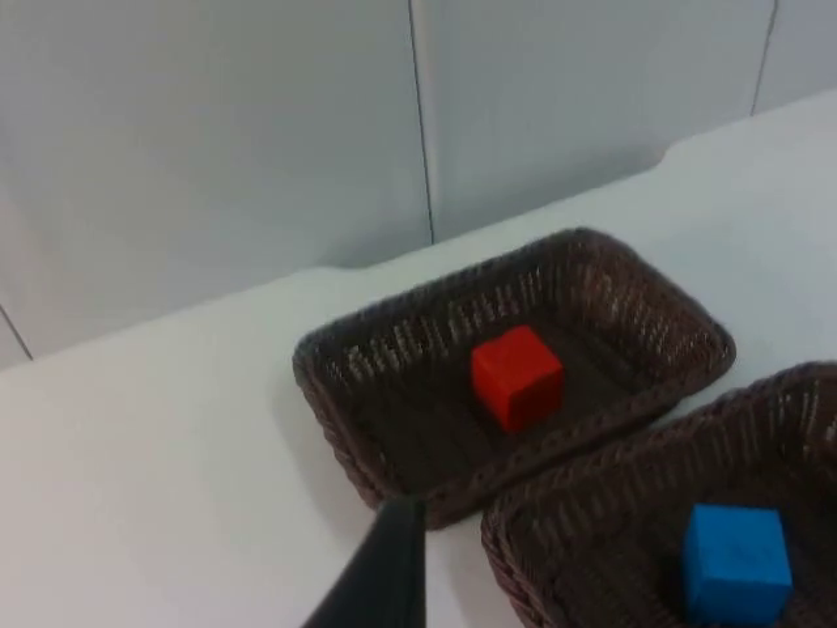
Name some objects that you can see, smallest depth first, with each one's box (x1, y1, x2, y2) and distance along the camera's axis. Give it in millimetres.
- blue cube: [683, 504, 793, 625]; 460 mm
- brown wicker basket: [483, 362, 837, 628]; 534 mm
- red cube: [471, 326, 564, 433]; 574 mm
- brown wicker basket: [293, 229, 735, 527]; 648 mm

